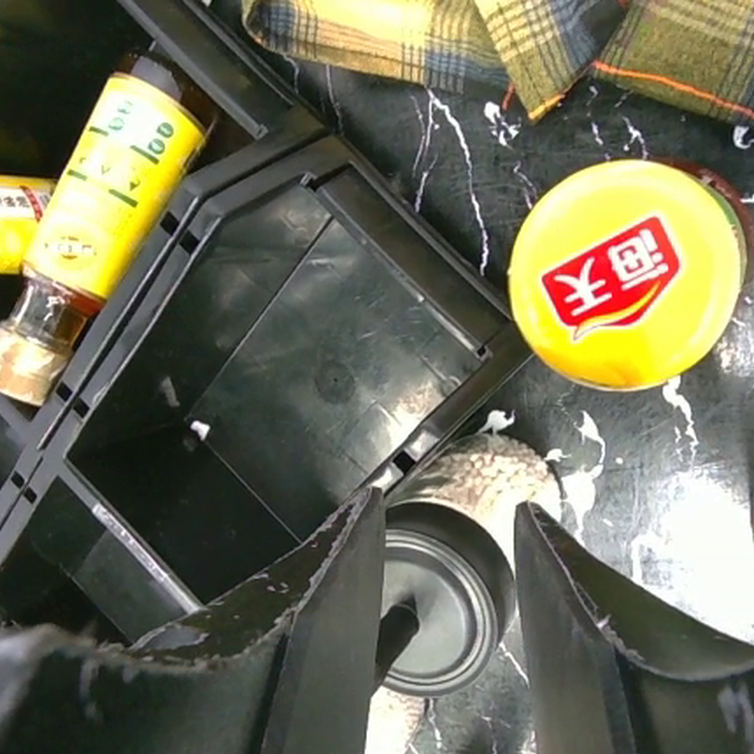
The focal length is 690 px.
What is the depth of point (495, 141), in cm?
28.2
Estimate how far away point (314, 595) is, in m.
0.090
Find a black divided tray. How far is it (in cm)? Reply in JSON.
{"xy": [312, 342], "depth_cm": 32.8}
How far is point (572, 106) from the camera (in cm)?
26.9
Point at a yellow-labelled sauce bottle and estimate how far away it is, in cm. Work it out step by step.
Pixel: (149, 127)
Endpoints: (13, 397), (177, 69)
Size in the image = √((177 − 13)² + (397 − 69)²) = 367 px
Actual size ≈ 15.4 cm
Depth = focal length × actual size / size in the image = 690 × 15.4 / 367 = 29.0 cm
